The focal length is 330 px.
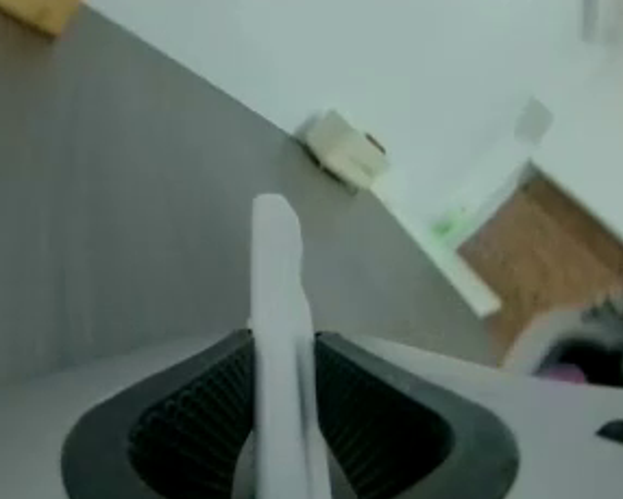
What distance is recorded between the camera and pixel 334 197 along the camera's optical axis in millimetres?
664

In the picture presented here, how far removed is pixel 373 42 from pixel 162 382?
34.34 inches

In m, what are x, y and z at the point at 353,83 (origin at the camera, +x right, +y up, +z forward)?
(0.121, 0.435, 0.798)

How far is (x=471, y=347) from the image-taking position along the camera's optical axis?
590 millimetres

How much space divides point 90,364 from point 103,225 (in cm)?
8.7

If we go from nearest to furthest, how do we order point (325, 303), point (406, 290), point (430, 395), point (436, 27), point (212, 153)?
point (430, 395), point (325, 303), point (212, 153), point (406, 290), point (436, 27)

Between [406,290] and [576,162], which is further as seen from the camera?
[576,162]

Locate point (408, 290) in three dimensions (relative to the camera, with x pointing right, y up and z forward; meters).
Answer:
(0.164, -0.072, 0.562)

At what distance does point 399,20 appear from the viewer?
702mm

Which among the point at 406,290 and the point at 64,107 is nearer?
the point at 64,107

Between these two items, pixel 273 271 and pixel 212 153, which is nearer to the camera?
pixel 273 271

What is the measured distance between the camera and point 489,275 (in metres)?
1.763

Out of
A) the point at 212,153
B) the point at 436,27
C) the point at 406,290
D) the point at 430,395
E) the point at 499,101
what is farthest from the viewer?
the point at 499,101

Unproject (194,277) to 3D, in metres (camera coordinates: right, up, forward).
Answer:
(-0.076, -0.020, 0.211)

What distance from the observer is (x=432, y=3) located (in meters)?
0.701

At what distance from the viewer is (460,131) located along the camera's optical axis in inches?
49.84

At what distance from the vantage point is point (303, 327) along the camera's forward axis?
11.6cm

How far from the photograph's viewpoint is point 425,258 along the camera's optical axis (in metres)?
0.922

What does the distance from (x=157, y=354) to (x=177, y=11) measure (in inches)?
23.12

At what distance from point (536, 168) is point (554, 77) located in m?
0.514

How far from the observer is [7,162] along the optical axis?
13.9 cm

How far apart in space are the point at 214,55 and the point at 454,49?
0.764 metres
